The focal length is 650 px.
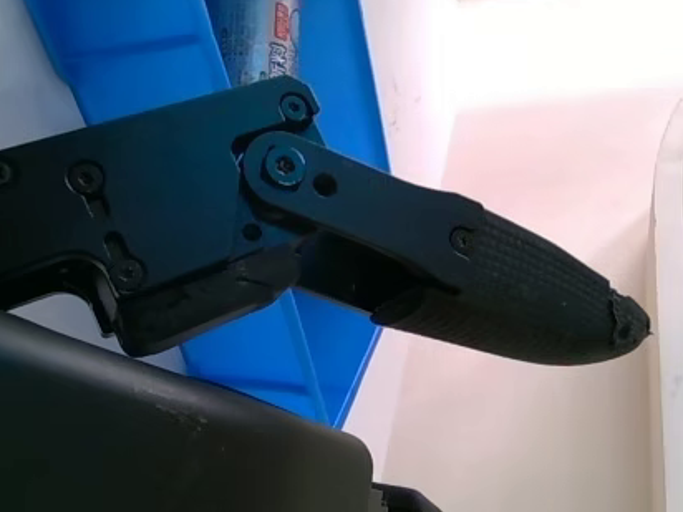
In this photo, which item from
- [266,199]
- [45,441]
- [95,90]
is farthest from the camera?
[95,90]

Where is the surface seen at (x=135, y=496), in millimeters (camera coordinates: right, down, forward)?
(-20, 23, 62)

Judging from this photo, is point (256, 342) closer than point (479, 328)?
No

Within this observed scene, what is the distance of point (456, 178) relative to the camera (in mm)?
802

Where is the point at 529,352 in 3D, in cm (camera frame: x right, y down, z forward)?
(2.8, 1.4, 9.6)

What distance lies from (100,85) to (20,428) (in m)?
0.201

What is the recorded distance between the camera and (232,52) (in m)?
0.306

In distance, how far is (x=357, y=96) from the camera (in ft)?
1.173

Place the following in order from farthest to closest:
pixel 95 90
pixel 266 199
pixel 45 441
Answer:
1. pixel 95 90
2. pixel 266 199
3. pixel 45 441

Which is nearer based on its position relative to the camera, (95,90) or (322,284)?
(322,284)

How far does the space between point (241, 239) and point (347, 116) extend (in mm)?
292

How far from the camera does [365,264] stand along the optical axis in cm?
9.0

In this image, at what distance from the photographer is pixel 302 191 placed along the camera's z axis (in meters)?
0.083

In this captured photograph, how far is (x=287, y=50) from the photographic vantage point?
0.317m

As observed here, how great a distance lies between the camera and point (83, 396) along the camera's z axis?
60mm

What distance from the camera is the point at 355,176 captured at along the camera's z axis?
0.086 meters

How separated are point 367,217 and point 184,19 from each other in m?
0.151

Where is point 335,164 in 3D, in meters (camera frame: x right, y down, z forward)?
(-0.001, -0.012, 0.085)

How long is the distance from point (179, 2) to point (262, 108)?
139mm

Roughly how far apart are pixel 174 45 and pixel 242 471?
176 millimetres

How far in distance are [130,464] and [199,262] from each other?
0.084ft

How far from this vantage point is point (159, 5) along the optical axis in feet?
0.681

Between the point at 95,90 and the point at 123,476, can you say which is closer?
the point at 123,476
